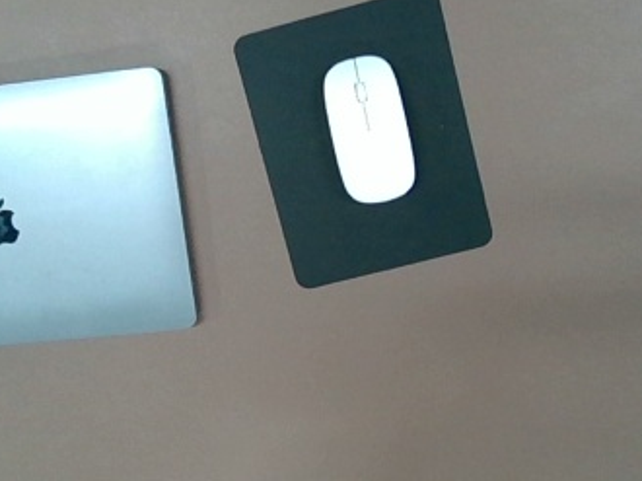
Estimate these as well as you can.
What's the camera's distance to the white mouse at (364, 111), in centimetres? about 57.1 centimetres
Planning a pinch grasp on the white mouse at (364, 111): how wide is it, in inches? about 2.2 inches
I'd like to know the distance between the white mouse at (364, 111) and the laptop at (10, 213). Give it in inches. about 11.7 inches
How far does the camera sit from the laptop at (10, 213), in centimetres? about 60.9 centimetres
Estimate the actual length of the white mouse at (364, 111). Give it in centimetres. about 11.1 centimetres
